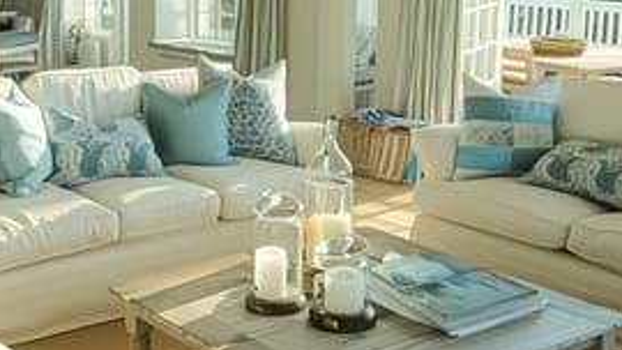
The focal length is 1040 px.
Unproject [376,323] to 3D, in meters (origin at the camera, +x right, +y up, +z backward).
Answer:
(0.19, -0.43, -3.10)

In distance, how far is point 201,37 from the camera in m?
8.41

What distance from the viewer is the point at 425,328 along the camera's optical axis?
3082 millimetres

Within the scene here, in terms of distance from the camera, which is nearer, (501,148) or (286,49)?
(501,148)

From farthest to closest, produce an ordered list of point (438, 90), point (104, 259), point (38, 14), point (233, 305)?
point (38, 14) → point (438, 90) → point (104, 259) → point (233, 305)

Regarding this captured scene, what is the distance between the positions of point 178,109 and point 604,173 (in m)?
1.83

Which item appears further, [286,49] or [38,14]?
[38,14]

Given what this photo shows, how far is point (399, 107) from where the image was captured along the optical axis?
6.80m

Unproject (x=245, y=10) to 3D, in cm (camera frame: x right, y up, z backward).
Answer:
(-47, 118, -737)

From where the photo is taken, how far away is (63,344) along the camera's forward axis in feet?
12.8

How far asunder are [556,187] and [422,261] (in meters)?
1.17

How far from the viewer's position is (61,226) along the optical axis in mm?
3881

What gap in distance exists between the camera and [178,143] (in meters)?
4.63

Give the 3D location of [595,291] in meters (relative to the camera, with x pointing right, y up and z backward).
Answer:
(1.08, -0.44, -4.09)

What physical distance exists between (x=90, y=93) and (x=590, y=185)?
84.9 inches

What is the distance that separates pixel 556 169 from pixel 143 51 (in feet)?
15.8

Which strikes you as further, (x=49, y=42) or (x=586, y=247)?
(x=49, y=42)

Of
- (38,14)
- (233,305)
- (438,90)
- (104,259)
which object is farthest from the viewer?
(38,14)

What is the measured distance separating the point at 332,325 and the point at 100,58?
7149 mm

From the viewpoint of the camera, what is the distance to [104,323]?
13.5 feet

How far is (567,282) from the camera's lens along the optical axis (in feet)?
13.7

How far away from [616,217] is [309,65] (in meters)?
3.37

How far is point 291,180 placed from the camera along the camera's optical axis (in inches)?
178
